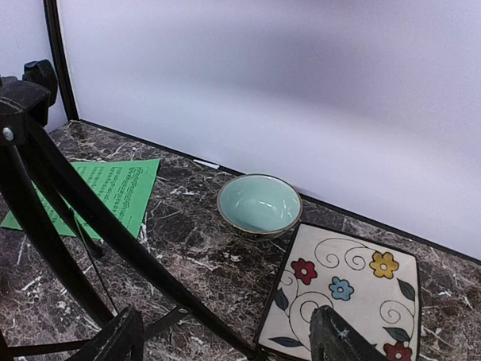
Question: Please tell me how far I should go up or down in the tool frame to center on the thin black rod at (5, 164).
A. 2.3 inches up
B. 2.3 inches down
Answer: A

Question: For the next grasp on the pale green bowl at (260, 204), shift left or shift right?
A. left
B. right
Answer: B

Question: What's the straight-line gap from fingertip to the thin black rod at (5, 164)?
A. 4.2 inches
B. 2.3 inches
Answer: A

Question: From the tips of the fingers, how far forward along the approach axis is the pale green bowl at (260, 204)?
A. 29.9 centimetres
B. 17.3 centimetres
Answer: A

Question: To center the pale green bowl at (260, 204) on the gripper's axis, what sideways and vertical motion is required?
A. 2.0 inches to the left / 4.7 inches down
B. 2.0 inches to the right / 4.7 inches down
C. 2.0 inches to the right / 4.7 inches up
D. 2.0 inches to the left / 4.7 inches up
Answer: B

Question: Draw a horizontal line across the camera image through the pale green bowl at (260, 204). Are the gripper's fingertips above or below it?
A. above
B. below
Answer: B

